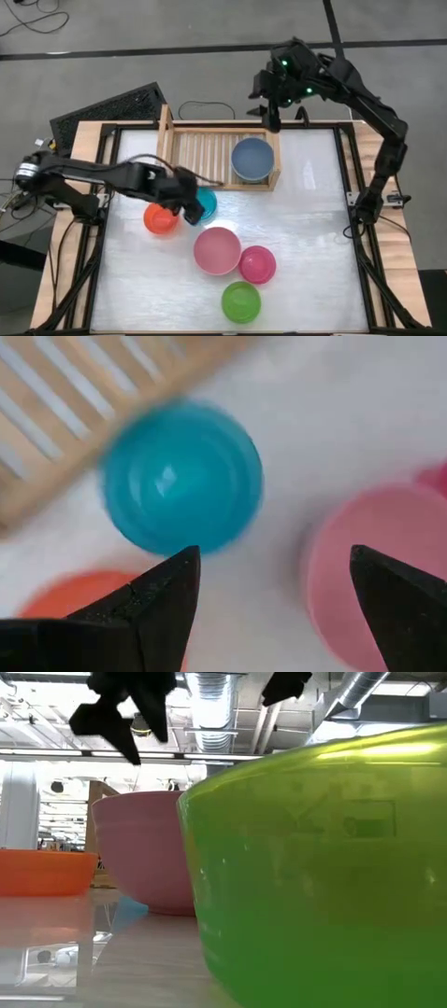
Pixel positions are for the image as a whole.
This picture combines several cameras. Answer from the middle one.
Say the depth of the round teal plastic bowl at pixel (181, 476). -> Roughly 27.0 cm.
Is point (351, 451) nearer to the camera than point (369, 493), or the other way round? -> Point (369, 493) is closer.
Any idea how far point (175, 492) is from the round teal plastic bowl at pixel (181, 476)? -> approx 1.5 cm
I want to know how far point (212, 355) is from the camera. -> Roughly 26.2 cm from the viewpoint.
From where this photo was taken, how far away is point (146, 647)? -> Point (146, 647) sits about 6.5 cm away.
